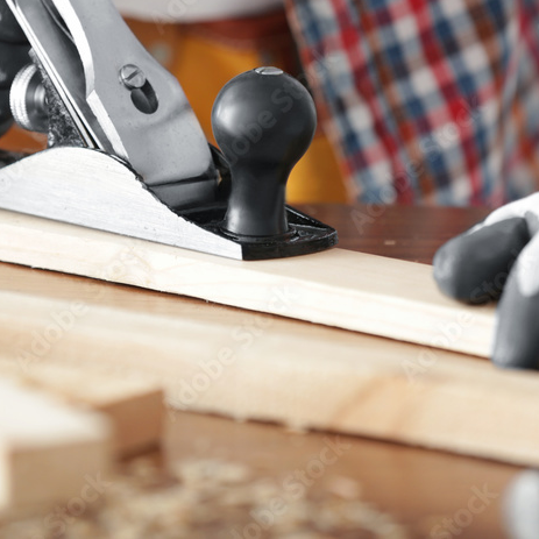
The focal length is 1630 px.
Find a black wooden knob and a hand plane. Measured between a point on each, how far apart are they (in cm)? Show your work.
Black wooden knob: pixel (261, 146), depth: about 66.6 cm
Hand plane: pixel (116, 107), depth: about 71.3 cm
Offset in the image plane: about 6.2 cm
Depth offset = 71.3 - 66.6 = 4.7 cm
Total distance = sqrt(offset in the image plane^2 + depth offset^2) = sqrt(6.2^2 + 4.7^2) = 7.8 cm
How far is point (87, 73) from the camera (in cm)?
71.7
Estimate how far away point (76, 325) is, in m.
0.62
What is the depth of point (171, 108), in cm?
72.1
